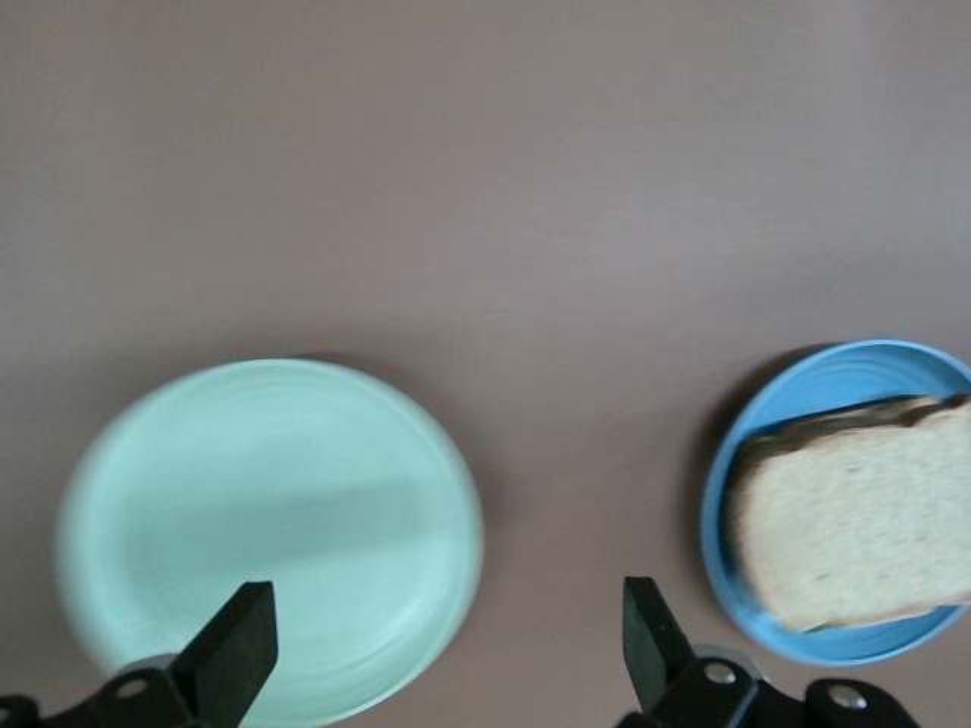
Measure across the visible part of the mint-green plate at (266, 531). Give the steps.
Physical size ≈ 22.1 cm
Opposite edges: (79, 464), (466, 612)
Apparent size = sqrt((466 - 79)^2 + (612 - 464)^2) = 414 px
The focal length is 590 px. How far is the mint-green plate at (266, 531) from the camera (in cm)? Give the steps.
Depth = focal length * physical size / apparent size = 590 * 22.1 / 414 = 31.5 cm
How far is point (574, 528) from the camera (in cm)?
34.6
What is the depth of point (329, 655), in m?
0.33
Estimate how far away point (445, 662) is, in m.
0.35
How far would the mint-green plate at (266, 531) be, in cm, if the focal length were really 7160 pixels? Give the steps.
Depth = focal length * physical size / apparent size = 7160 * 22.1 / 414 = 382.2 cm
